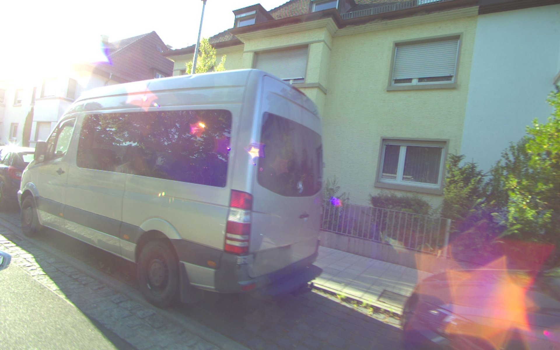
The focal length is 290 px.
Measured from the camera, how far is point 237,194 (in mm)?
2678

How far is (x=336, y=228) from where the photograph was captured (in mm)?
7234

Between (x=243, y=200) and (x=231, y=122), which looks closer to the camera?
(x=243, y=200)

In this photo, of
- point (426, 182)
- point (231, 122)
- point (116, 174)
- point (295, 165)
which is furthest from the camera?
point (426, 182)

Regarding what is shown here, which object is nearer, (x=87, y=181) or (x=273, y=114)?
(x=273, y=114)

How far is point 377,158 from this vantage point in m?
9.44

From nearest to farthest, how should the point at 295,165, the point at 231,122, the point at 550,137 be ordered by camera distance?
the point at 231,122 < the point at 295,165 < the point at 550,137

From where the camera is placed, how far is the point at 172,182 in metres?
3.12

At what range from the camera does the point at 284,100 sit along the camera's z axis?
121 inches

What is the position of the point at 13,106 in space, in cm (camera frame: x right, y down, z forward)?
(-2465, -673, 2649)

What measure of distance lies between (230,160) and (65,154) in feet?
10.8

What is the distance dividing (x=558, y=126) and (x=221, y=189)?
228 inches

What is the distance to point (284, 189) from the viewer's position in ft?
9.98

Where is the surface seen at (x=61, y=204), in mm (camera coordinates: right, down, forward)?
(-3417, 319, 4484)

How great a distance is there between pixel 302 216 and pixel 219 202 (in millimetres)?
1122

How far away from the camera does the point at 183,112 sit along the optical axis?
3.23 m

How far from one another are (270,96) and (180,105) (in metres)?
1.09

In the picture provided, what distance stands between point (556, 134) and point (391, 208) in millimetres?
3044

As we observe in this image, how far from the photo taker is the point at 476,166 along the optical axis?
26.1ft

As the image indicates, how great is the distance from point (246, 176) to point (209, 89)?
112 centimetres

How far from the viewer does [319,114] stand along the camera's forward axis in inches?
156

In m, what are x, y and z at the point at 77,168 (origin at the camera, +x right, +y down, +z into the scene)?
(-3.15, -0.22, 4.44)

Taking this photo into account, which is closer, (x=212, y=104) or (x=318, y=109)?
(x=212, y=104)
